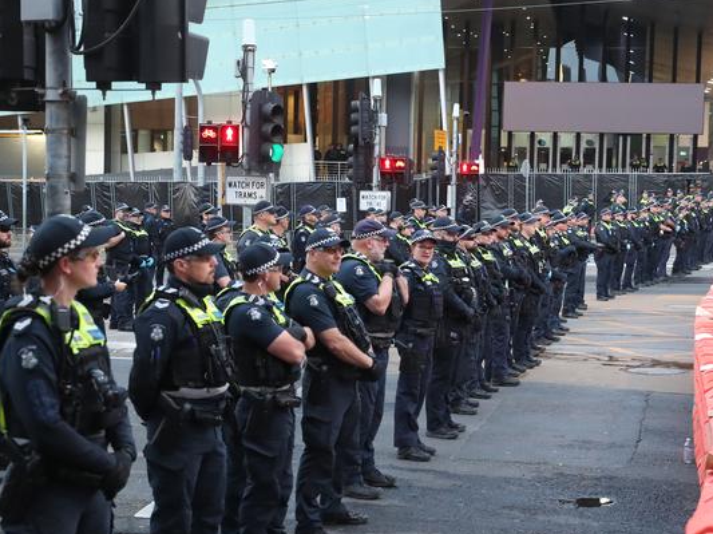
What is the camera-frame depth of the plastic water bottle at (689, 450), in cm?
1100.0
